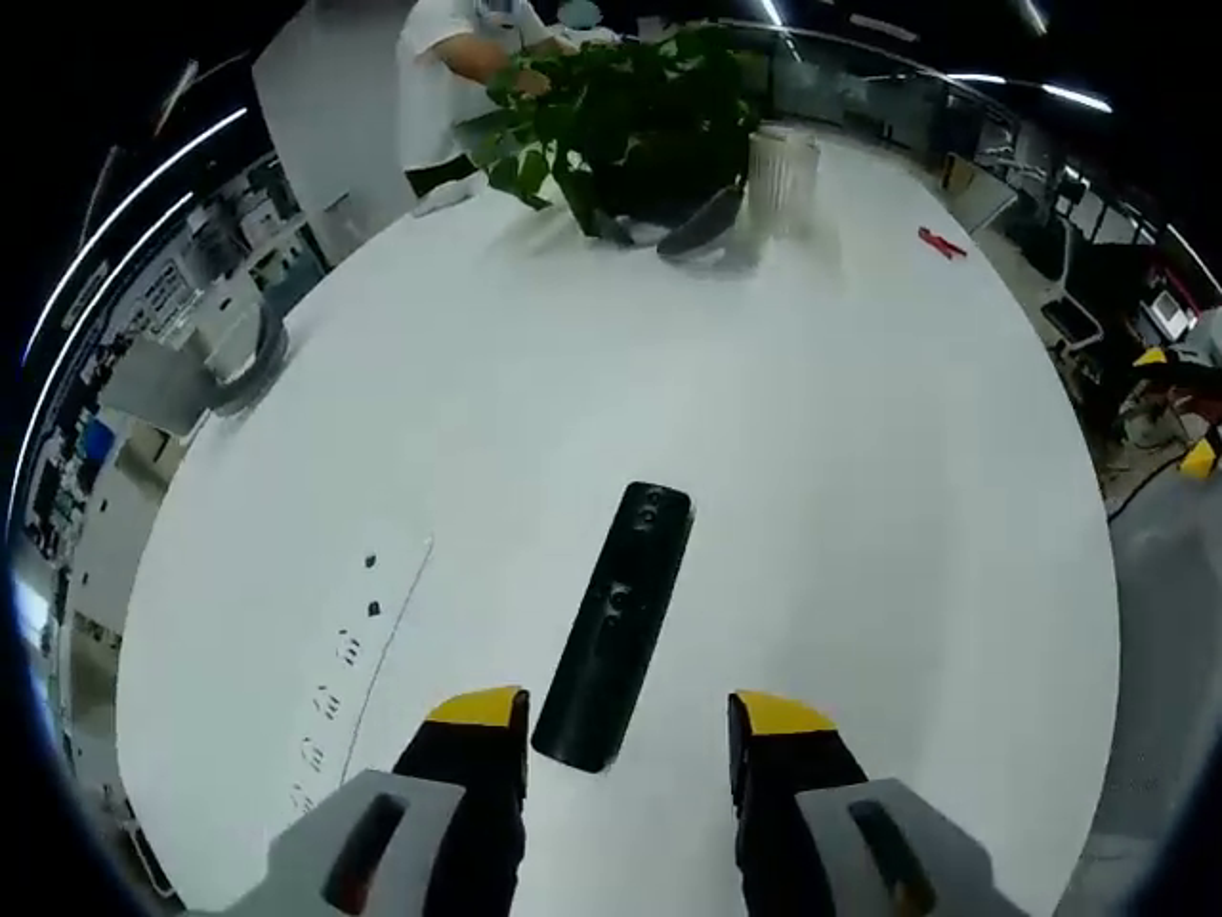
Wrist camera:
Reading the photo as a north-up map, which of the long black plastic remote control or the leafy green plant would you reach first when walking in from its southern edge?
Answer: the long black plastic remote control
If the image were displayed upside down on a monitor, which of the leafy green plant or the long black plastic remote control would a viewer see further up the screen?
Answer: the long black plastic remote control
Stretching a string straight from the camera to each, which of the leafy green plant or the long black plastic remote control needs more string?
Answer: the leafy green plant
Is `depth(the leafy green plant) - depth(the long black plastic remote control)` positive or negative?
Answer: positive
